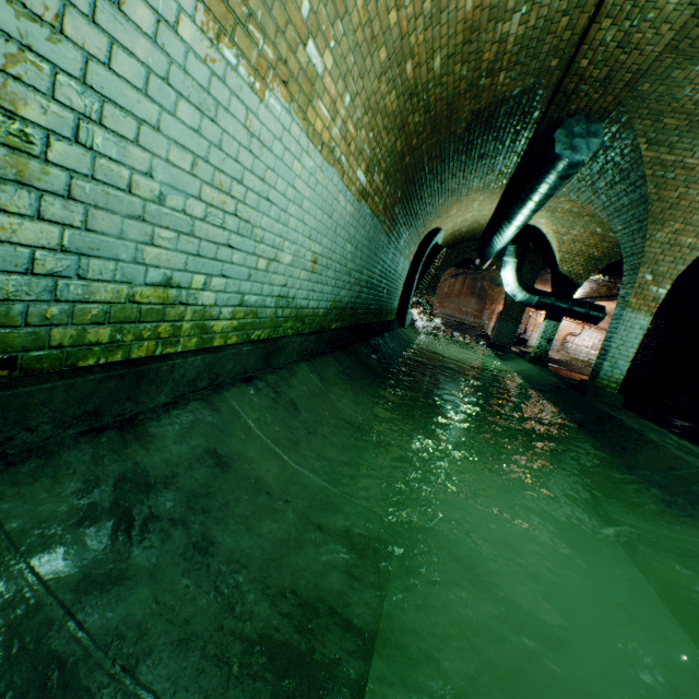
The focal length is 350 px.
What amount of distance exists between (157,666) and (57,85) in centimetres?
175

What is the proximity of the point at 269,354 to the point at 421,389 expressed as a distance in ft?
9.96

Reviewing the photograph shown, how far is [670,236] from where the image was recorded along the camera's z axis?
20.4ft

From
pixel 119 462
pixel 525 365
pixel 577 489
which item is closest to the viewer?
pixel 119 462

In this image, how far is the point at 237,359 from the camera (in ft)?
7.97

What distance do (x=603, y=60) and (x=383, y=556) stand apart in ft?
19.5

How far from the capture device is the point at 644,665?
5.43 feet

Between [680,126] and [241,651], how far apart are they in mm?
7653

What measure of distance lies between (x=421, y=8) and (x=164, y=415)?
3.86 meters

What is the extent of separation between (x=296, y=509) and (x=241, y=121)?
2.08 meters

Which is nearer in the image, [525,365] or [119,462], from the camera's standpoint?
[119,462]

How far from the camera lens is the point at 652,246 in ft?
20.9

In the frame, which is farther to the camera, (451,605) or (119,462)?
(451,605)

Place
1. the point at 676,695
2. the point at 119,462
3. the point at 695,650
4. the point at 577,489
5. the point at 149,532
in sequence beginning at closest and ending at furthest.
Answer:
1. the point at 149,532
2. the point at 119,462
3. the point at 676,695
4. the point at 695,650
5. the point at 577,489

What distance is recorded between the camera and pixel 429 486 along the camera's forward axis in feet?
9.04

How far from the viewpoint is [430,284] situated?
1697cm

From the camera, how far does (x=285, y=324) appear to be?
3275 millimetres

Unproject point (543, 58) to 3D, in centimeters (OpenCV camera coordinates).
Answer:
(249, -374, 450)

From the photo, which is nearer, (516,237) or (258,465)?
(258,465)

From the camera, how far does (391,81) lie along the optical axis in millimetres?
3465

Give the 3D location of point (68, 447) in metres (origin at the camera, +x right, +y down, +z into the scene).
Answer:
(-1.05, 0.37, 1.31)

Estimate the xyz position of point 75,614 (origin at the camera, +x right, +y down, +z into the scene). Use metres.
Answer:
(-0.77, 0.74, 0.98)

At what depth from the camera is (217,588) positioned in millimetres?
1251
